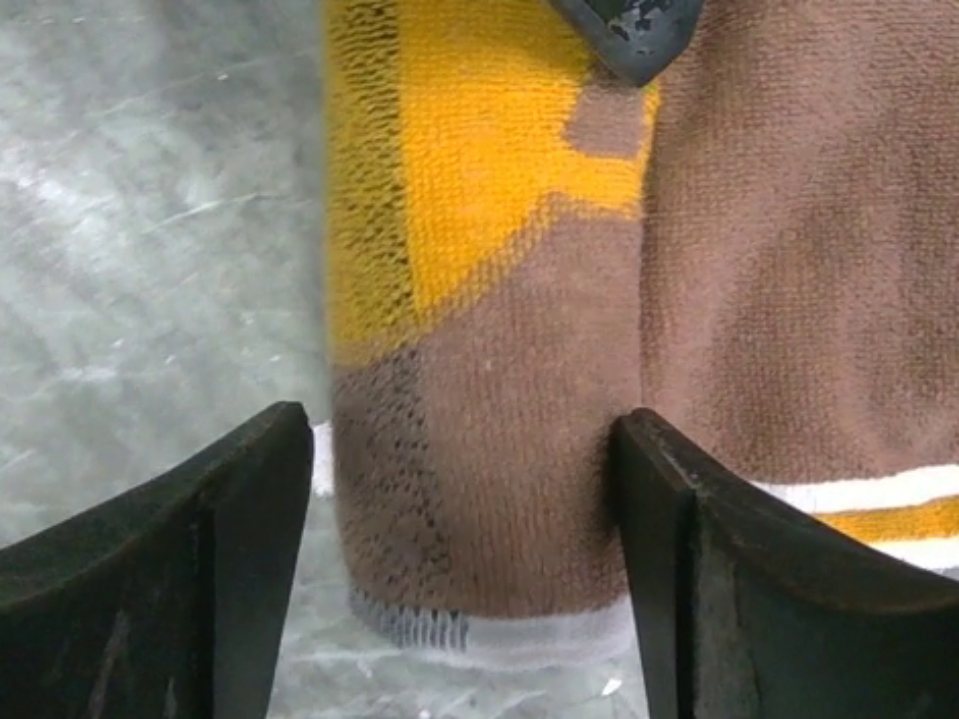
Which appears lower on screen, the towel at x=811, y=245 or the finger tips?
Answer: the finger tips
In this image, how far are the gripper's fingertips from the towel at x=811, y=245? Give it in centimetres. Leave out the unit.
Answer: 7
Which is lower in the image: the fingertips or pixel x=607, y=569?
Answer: pixel x=607, y=569
